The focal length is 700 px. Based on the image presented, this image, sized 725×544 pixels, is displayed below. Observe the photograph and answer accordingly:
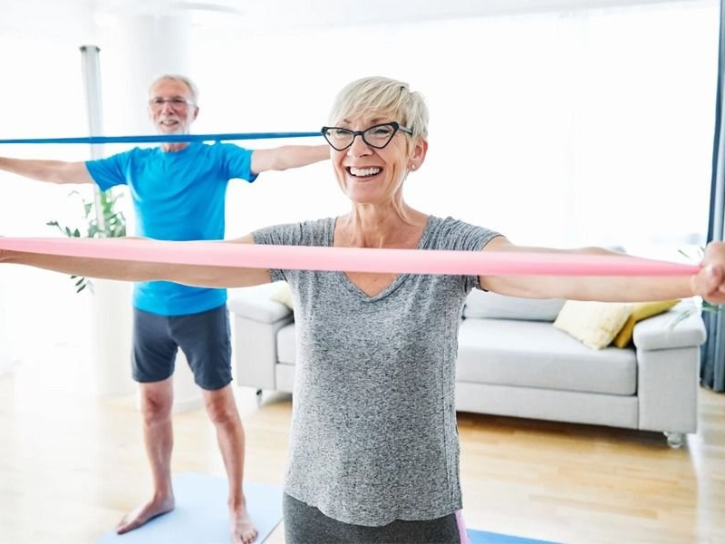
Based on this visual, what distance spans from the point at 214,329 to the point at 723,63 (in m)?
3.38

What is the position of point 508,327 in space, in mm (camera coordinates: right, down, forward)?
(853, 325, 4124)

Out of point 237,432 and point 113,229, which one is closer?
point 237,432

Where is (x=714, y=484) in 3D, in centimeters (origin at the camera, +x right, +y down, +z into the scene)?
(155, 93, 313)

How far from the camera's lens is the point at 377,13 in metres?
4.72

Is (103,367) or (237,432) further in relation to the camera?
(103,367)

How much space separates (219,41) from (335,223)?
444cm

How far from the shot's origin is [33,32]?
163 inches

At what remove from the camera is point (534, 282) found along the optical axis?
3.88 feet

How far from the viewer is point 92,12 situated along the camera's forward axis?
4170 mm

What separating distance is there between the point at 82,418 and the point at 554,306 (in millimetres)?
2835

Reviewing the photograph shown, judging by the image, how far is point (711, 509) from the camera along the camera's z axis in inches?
115

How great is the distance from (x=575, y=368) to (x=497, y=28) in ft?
7.75

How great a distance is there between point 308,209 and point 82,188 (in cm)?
169

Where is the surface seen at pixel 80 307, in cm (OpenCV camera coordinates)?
(-225, 29, 553)

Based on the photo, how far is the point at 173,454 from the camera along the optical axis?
11.5 feet

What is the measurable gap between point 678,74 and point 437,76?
150cm

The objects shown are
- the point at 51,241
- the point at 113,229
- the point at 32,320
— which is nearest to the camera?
the point at 51,241

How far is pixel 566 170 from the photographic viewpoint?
15.1 feet

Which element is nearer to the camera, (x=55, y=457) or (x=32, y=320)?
(x=55, y=457)

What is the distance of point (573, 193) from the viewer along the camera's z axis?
4.61 metres

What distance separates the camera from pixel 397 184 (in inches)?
51.0

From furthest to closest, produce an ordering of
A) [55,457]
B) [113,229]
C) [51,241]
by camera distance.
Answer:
[113,229] > [55,457] > [51,241]
